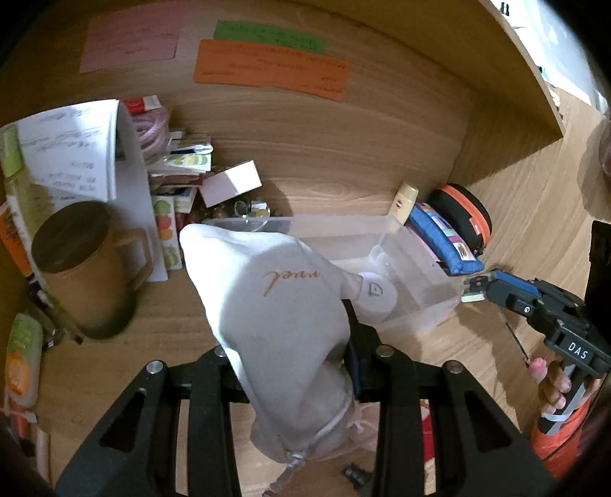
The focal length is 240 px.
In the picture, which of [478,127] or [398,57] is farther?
[478,127]

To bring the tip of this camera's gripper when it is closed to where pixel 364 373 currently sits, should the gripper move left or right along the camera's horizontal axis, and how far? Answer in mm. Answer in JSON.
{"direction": "right", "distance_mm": 20}

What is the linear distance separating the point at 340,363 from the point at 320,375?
0.014 meters

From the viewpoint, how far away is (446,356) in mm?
243

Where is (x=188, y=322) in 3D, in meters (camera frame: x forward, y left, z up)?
(0.216, 0.123, -0.079)

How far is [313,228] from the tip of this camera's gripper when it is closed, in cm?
17.1

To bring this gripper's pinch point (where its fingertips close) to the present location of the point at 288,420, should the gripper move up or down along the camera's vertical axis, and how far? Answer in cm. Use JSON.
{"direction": "down", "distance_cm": 2.3}

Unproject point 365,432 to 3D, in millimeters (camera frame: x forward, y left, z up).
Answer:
(163, -56, -173)

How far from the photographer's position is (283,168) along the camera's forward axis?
0.341 m

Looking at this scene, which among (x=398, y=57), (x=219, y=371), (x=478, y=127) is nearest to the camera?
(x=219, y=371)

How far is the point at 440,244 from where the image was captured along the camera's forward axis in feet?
1.186

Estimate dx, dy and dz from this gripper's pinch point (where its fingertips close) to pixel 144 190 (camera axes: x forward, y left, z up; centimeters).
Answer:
(3.8, 14.2, 8.5)

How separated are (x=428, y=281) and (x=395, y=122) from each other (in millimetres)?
265

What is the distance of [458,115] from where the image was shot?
350mm

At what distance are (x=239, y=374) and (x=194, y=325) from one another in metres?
0.181

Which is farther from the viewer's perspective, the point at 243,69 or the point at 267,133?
the point at 267,133

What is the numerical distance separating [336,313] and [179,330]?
19.3cm

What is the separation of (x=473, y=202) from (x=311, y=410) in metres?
0.448

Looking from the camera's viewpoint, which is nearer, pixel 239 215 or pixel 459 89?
pixel 239 215

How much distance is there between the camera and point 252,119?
27.7 centimetres

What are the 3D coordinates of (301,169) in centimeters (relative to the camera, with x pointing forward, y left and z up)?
(35.1, 0.6, 12.0)

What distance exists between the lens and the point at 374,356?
0.075 meters

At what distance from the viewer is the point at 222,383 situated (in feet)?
0.211

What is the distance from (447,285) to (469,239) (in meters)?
0.186

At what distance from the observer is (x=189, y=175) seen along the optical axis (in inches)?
7.88

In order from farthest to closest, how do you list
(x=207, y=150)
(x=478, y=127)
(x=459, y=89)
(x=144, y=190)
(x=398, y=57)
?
1. (x=478, y=127)
2. (x=459, y=89)
3. (x=398, y=57)
4. (x=207, y=150)
5. (x=144, y=190)

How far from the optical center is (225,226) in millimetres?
246
